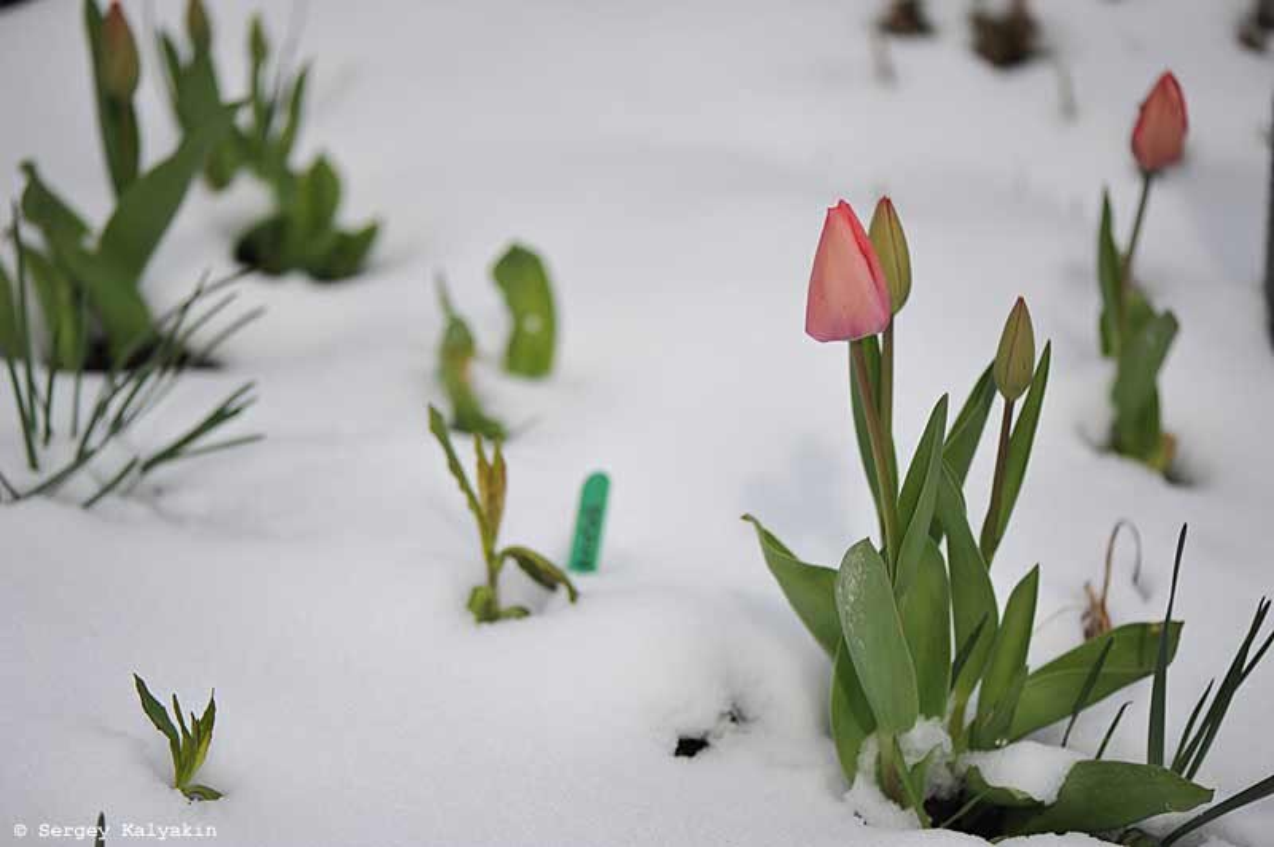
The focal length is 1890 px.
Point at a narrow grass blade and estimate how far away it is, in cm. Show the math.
Position in the image: (1161, 667)
Opposite edges: (1152, 763), (1184, 524)
Size in the image = sqrt((1184 - 1152)^2 + (763 - 524)^2) = 241 px
True size: about 9.0 cm
Distance from the camera = focal length * true size / size in the image = 1890 * 9.0 / 241 = 70.6 cm
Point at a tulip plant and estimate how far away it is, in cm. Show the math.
Position in the image: (1129, 300)
Opposite edges: (1129, 456), (1164, 74)
Size in the image = sqrt((1164 - 1129)^2 + (456 - 74)^2) = 384 px
True size: about 19.2 cm
Distance from the camera = focal length * true size / size in the image = 1890 * 19.2 / 384 = 94.5 cm
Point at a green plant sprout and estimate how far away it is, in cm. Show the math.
Position in the image: (491, 529)
Opposite edges: (432, 406), (526, 615)
Size in the image = sqrt((526 - 432)^2 + (615 - 406)^2) = 229 px
True size: about 10.0 cm
Distance from the camera = focal length * true size / size in the image = 1890 * 10.0 / 229 = 82.5 cm
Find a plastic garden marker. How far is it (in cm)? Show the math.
Position in the image: (590, 524)
Opposite edges: (580, 572), (599, 472)
Size in the image = sqrt((599 - 580)^2 + (572 - 472)^2) = 102 px
True size: about 4.7 cm
Distance from the camera = focal length * true size / size in the image = 1890 * 4.7 / 102 = 87.1 cm
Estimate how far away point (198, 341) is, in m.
1.068
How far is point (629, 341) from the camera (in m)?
1.081
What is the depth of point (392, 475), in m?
0.927
